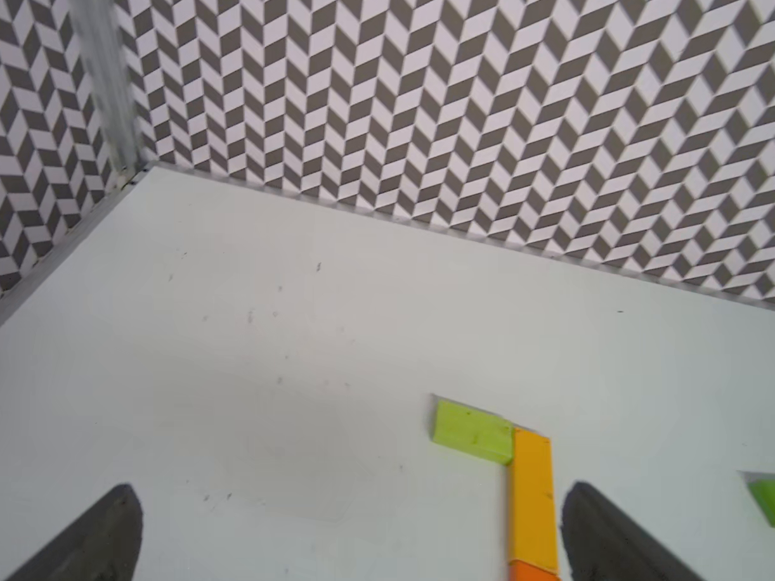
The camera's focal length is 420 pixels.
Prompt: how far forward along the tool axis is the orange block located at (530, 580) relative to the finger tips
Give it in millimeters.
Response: 90 millimeters from the fingertips.

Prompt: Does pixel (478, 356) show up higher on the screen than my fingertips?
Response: Yes.

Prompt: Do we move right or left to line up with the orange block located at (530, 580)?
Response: Should be right.

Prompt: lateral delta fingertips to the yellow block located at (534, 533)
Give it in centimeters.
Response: Around 13.9 centimeters right.

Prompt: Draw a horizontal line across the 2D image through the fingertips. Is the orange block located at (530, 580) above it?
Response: No.

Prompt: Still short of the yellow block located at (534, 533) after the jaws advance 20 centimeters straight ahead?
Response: no

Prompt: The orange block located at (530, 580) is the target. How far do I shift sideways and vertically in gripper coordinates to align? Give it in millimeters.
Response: It's 128 millimeters right and 209 millimeters down in the gripper's frame.

